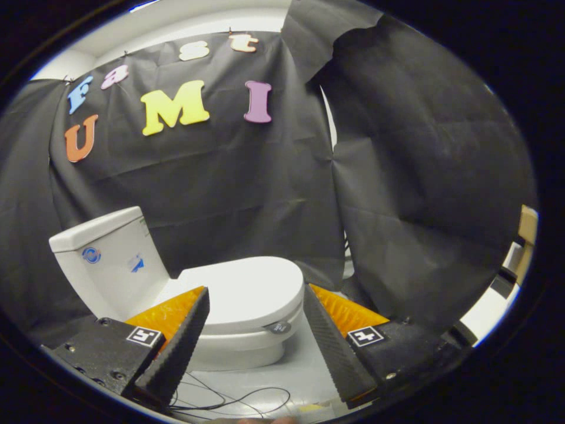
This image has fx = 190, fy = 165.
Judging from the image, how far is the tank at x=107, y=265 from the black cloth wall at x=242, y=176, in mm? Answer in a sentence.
The tank at x=107, y=265 and the black cloth wall at x=242, y=176 are 819 millimeters apart.
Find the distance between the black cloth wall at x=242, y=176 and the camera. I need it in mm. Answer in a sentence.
The black cloth wall at x=242, y=176 appears at a camera distance of 985 millimeters.
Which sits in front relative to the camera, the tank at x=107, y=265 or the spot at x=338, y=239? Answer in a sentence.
Weighing the tank at x=107, y=265 against the spot at x=338, y=239 for camera distance, the nearer is the tank at x=107, y=265.
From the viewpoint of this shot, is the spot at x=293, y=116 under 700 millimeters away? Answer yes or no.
No
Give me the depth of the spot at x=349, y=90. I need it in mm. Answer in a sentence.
The spot at x=349, y=90 lies at roughly 583 millimeters from the camera.
